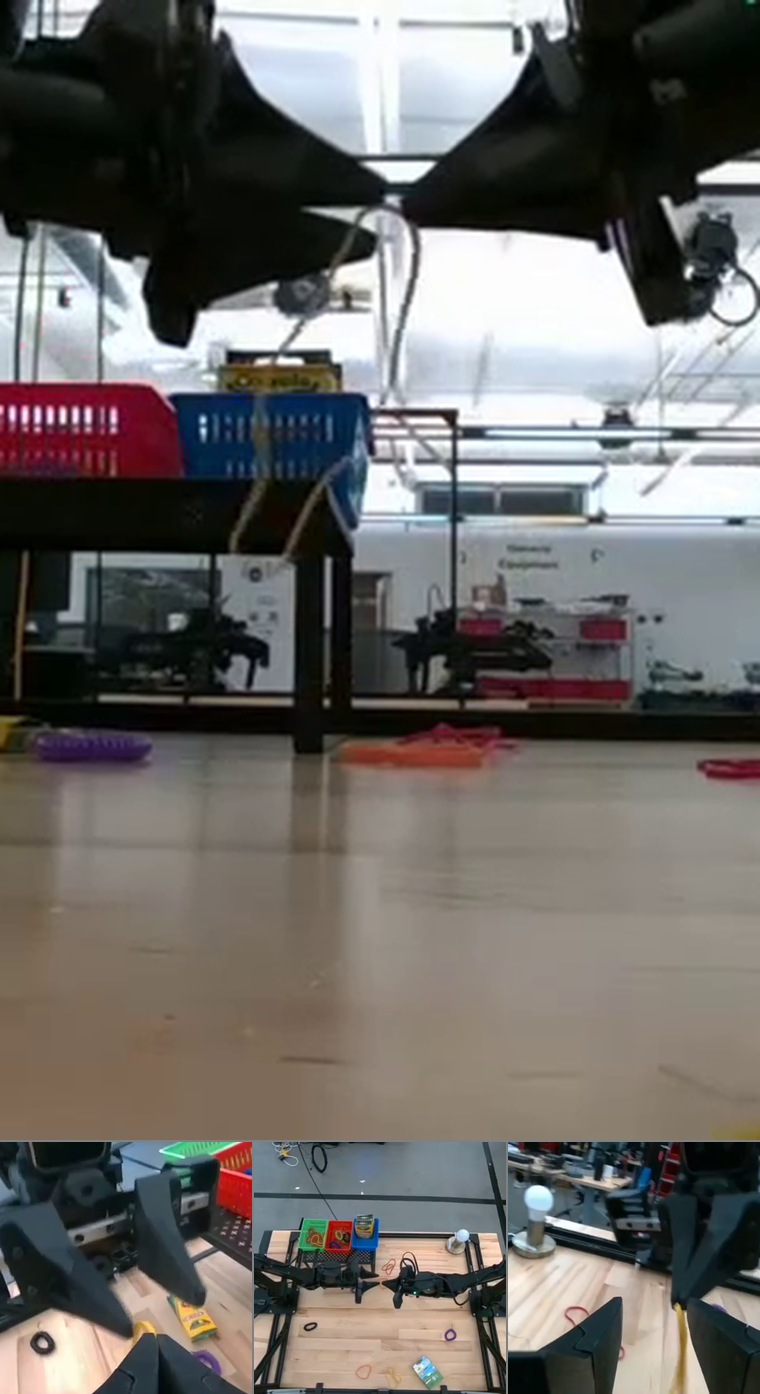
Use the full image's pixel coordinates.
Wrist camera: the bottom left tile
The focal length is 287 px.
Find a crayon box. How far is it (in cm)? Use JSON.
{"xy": [192, 1319], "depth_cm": 39.4}
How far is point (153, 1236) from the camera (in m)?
0.15
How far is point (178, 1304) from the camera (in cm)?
42.5
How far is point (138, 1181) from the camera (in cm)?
15.5
